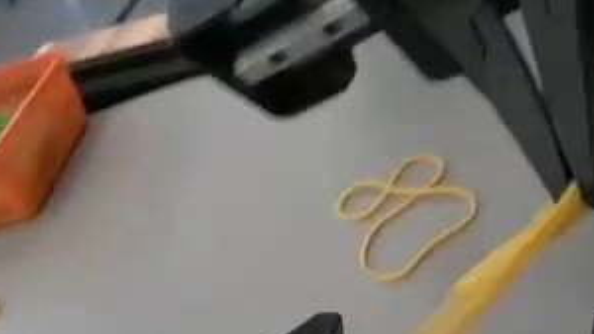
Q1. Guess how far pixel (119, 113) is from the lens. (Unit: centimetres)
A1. about 54.6 centimetres

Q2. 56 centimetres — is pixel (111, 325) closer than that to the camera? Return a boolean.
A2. true

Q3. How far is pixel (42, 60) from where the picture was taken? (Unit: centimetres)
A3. about 53.6 centimetres

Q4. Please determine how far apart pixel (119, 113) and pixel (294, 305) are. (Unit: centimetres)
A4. about 29.4 centimetres

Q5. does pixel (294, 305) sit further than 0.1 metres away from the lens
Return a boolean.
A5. true

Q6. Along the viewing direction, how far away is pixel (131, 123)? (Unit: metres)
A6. about 0.526 metres

